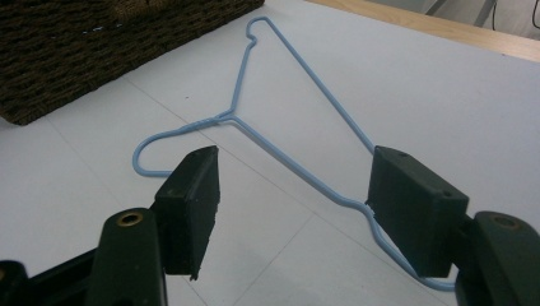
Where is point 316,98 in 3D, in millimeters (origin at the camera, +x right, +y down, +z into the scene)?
(48, -55, 286)

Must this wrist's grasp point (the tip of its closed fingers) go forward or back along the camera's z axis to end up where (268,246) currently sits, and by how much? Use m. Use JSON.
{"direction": "forward", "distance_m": 0.076}

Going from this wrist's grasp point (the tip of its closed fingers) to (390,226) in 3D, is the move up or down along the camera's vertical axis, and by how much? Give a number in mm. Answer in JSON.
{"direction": "down", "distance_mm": 18}

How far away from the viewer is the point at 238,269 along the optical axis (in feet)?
0.588

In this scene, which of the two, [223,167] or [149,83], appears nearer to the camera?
[223,167]

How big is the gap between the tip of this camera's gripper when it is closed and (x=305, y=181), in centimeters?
11.1

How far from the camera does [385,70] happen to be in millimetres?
309

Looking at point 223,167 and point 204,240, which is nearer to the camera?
point 204,240

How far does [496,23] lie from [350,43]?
1.684 m

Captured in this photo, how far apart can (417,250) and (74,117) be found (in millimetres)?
333

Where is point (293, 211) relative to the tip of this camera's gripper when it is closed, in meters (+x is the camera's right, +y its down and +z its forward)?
(0.009, 0.037, 0.092)

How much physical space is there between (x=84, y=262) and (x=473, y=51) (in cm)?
40.7

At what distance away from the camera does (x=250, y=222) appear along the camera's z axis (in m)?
0.201

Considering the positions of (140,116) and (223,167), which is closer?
(223,167)

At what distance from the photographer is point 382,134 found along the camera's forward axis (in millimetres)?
247

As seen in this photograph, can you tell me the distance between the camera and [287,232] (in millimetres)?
194

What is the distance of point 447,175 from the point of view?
8.44 inches

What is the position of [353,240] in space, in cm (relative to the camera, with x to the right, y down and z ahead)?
(5.7, 5.9, 18.7)

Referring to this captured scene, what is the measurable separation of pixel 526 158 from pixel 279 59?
0.256 m

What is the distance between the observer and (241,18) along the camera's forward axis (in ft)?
1.362

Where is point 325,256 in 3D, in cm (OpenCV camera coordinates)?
(3.7, 6.8, 18.1)

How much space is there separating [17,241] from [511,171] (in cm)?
37.6

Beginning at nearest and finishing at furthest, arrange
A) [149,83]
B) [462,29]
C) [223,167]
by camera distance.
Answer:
[223,167] → [149,83] → [462,29]

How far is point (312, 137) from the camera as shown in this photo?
25.1cm

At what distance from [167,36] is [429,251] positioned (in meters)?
0.373

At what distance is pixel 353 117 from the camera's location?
26.3cm

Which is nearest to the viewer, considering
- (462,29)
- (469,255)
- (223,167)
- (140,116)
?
(469,255)
